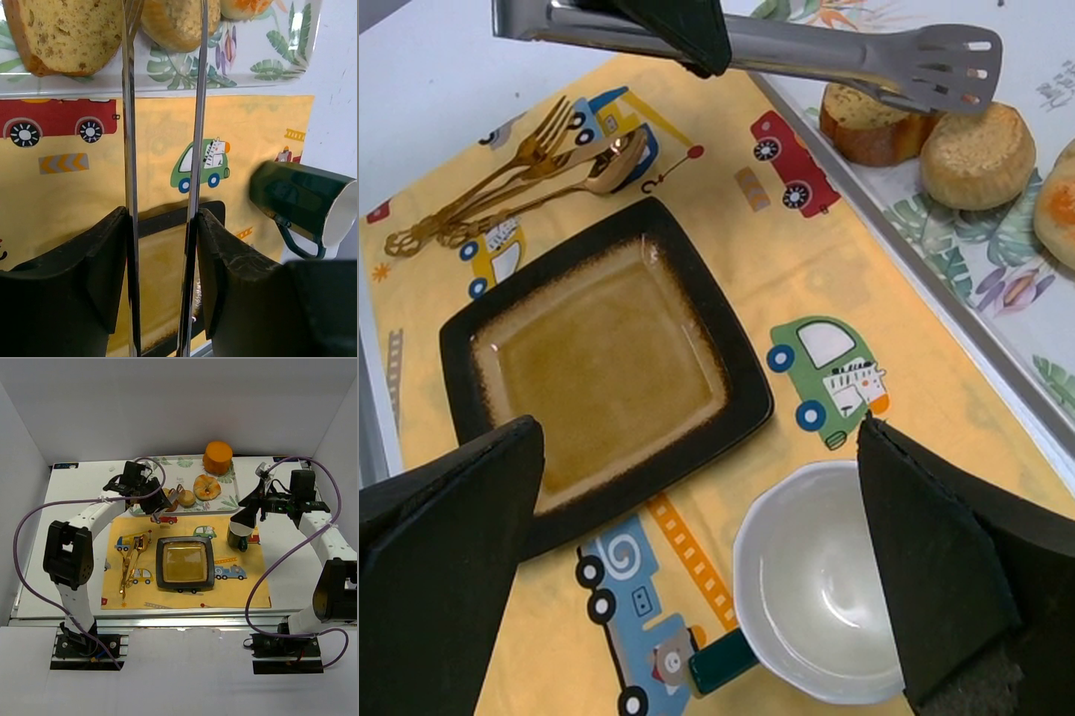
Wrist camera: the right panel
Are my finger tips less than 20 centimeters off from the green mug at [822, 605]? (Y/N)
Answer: Y.
